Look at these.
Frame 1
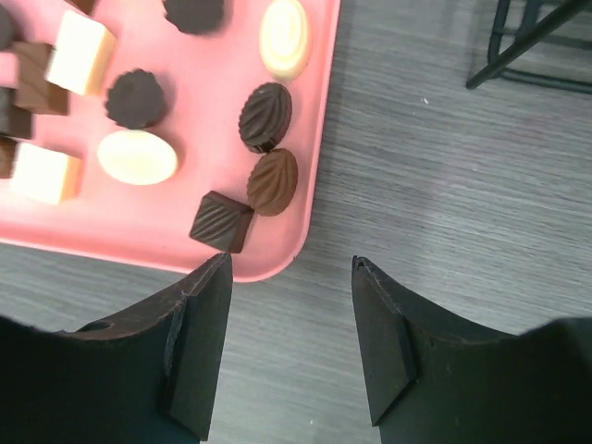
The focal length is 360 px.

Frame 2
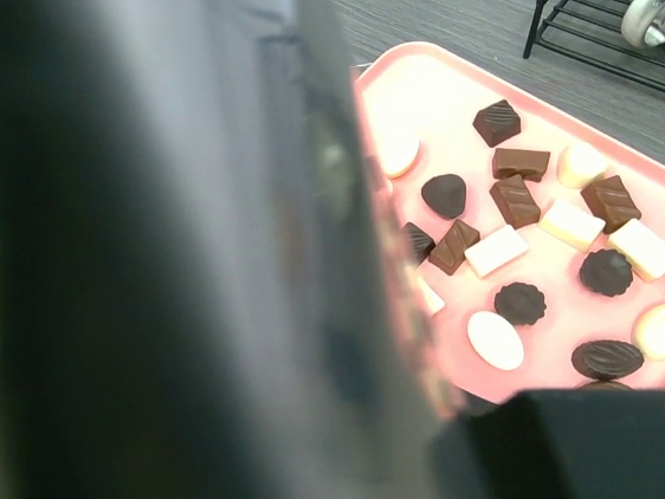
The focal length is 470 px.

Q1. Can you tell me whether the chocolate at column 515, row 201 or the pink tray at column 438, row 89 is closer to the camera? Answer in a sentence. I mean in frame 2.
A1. The chocolate is closer.

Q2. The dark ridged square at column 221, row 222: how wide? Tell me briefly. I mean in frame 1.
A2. Probably around 1.0 inches.

